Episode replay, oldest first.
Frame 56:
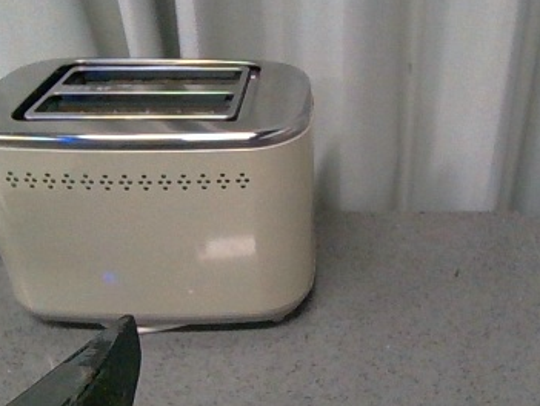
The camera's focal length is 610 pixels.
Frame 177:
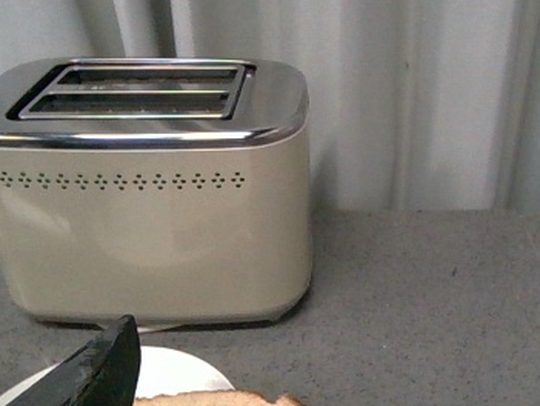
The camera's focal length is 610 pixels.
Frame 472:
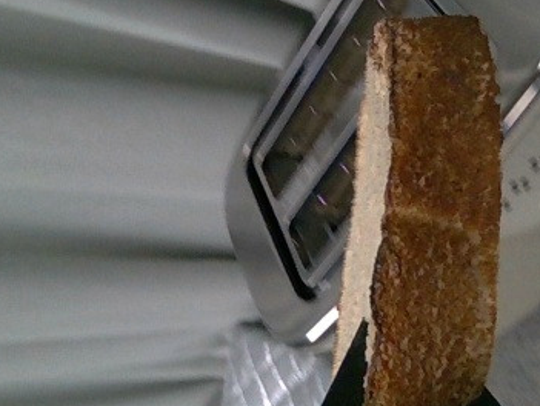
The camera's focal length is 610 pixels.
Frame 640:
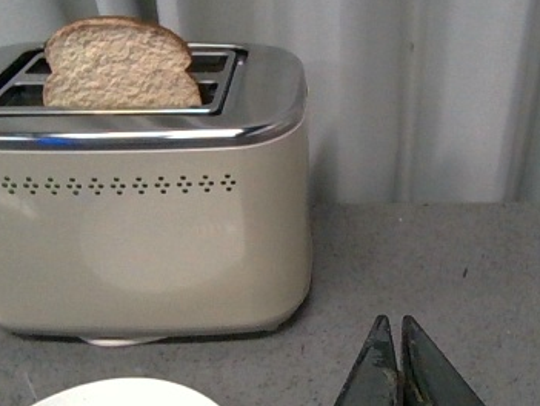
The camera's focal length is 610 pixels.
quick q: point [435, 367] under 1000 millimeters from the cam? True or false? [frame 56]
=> True.
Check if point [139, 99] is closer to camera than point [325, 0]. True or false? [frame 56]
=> True.
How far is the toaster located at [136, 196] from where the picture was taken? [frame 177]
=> Approximately 435 millimeters.
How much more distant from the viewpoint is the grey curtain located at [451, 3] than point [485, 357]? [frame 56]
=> Depth difference is 98 millimeters.
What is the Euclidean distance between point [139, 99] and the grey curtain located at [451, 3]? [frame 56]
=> 308 millimeters or so.
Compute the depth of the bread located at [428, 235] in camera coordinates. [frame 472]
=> 71 millimeters from the camera.
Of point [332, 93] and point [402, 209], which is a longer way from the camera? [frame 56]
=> Point [402, 209], by depth.
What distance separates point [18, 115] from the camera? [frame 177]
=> Approximately 454 millimeters.
